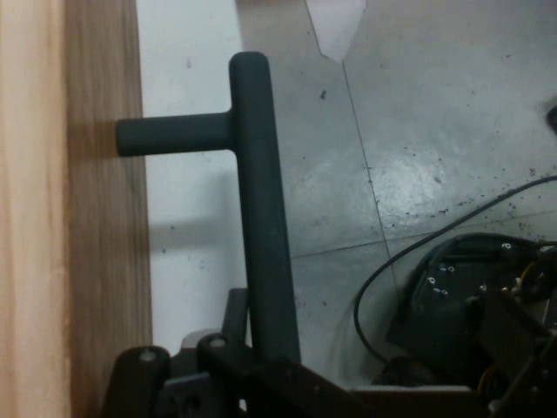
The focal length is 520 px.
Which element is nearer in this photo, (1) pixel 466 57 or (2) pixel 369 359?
(2) pixel 369 359

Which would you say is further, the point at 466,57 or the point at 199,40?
the point at 466,57

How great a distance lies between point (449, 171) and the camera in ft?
2.730

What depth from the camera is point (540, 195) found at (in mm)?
831

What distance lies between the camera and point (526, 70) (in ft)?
2.894

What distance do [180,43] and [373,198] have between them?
0.584 m

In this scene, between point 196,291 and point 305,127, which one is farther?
point 305,127

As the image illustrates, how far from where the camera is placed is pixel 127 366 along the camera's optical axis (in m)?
0.116

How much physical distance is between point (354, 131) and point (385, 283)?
0.798ft

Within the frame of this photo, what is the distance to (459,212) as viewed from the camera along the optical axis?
0.816 m

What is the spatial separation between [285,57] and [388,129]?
207 mm

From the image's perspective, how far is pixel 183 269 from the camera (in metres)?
0.239

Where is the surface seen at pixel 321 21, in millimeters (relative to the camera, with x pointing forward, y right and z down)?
(885, 71, -313)

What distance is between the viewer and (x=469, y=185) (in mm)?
828

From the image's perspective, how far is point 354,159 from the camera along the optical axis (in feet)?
2.716

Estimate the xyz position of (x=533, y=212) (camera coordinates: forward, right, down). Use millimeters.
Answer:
(824, 395, 6)

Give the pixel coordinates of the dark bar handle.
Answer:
(261, 226)

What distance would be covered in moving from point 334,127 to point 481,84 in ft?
0.844
